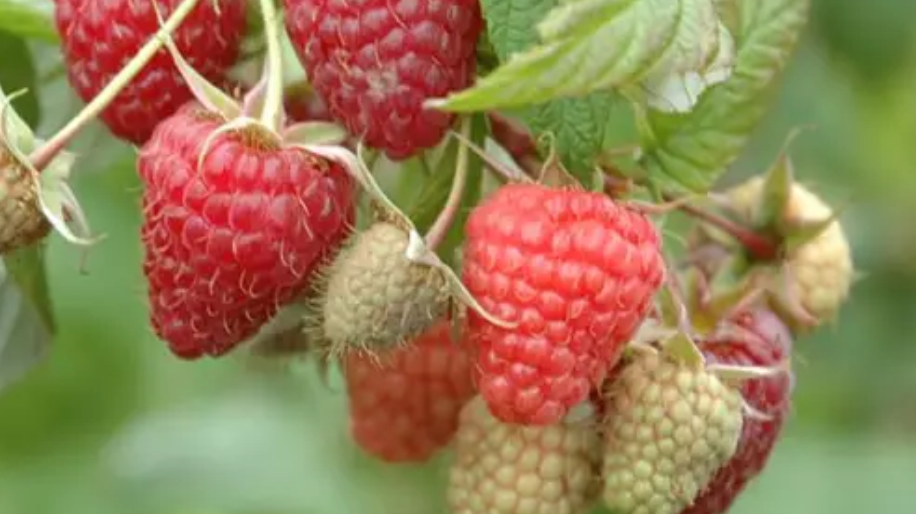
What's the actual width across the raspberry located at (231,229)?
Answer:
1.8 cm
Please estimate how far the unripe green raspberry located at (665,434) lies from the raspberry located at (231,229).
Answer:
4.6 cm
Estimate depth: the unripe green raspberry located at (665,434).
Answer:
28.8 cm
